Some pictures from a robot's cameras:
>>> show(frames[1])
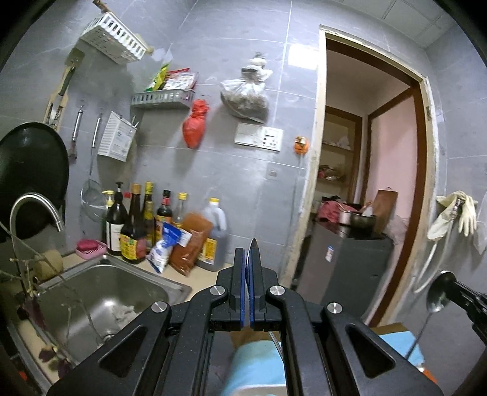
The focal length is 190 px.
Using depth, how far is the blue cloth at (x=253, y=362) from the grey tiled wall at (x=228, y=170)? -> 605 mm
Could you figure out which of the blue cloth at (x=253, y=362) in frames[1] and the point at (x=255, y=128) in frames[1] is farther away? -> the point at (x=255, y=128) in frames[1]
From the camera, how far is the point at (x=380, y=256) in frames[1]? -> 1012 mm
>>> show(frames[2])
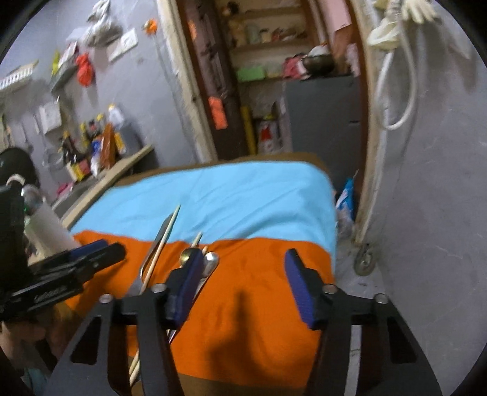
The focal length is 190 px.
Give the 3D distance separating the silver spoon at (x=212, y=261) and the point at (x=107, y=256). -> 110 mm
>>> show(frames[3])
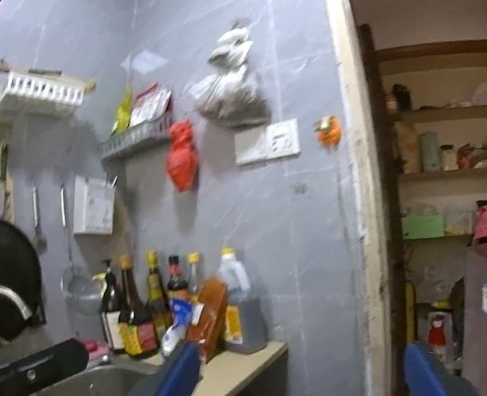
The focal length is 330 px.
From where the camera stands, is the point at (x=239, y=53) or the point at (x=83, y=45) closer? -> the point at (x=239, y=53)
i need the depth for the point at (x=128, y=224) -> 1025 mm
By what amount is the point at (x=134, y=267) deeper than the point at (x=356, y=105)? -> 312 mm
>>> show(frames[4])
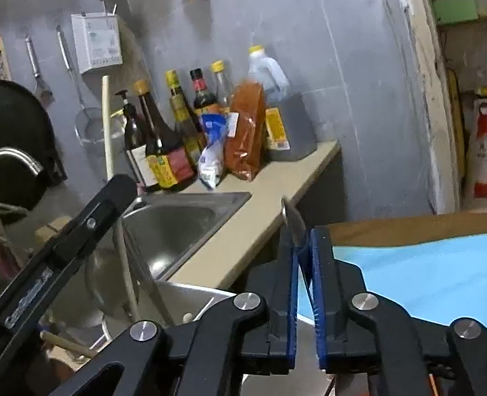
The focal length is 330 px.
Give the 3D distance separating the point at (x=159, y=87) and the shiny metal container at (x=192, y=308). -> 838 mm
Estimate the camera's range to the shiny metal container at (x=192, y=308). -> 213 mm
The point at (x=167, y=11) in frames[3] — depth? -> 1042 mm
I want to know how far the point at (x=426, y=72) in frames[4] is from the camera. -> 541 mm
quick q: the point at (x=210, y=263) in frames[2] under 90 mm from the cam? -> no
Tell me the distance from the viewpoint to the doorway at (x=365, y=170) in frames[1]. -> 1626 mm
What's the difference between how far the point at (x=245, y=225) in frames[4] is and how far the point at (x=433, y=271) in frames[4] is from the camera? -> 256 mm
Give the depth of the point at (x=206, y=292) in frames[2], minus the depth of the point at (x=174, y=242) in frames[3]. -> -791 mm
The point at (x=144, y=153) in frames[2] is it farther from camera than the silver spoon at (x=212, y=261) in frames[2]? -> yes
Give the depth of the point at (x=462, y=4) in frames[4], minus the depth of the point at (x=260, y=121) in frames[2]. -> -549 mm
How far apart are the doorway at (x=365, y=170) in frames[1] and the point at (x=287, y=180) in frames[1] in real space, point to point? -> 1487 mm
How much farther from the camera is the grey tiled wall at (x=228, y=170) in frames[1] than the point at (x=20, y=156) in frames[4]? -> 211 mm
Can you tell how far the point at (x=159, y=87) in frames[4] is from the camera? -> 923 mm
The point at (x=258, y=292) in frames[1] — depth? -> 79 mm
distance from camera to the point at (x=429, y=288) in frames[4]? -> 252 mm
